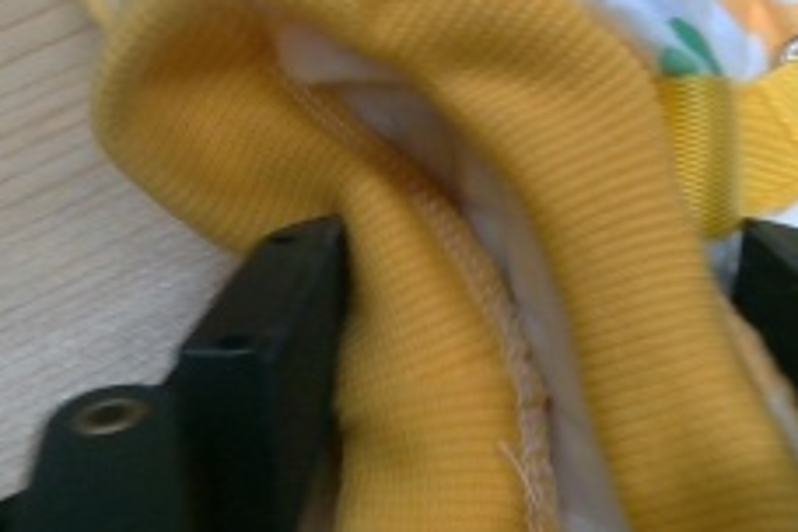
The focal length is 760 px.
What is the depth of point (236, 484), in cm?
6.5
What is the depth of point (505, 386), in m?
0.082
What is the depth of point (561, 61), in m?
0.079
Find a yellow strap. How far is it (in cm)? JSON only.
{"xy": [768, 141], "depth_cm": 11.4}
